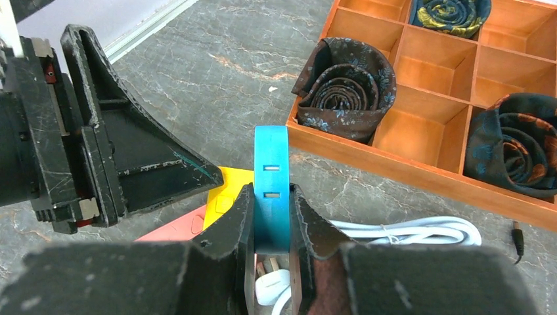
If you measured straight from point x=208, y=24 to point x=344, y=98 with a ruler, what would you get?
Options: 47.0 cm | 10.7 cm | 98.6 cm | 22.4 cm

22.4 cm

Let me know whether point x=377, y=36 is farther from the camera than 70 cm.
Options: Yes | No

No

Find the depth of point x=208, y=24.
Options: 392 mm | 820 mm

392 mm

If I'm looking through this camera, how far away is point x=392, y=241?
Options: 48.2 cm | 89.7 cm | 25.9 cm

25.9 cm

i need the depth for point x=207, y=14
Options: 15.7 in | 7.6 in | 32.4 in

15.7 in

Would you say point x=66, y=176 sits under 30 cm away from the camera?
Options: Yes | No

Yes

